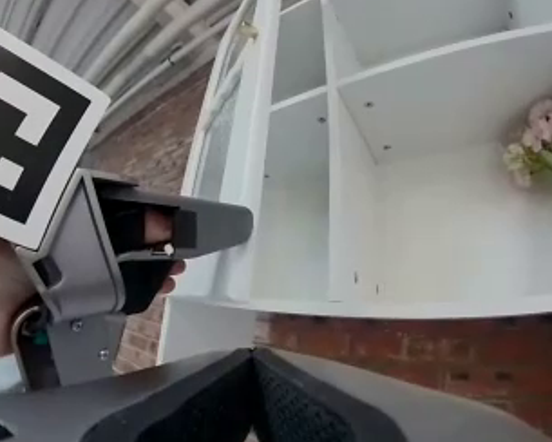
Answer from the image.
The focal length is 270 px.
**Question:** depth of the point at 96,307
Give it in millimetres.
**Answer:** 95 millimetres

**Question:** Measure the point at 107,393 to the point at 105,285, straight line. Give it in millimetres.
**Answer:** 45 millimetres

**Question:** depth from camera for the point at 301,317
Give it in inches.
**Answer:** 24.3 inches

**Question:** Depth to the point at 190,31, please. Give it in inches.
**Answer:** 51.7 inches

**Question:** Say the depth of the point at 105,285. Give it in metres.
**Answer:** 0.095 metres

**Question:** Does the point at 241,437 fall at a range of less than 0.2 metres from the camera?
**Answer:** Yes

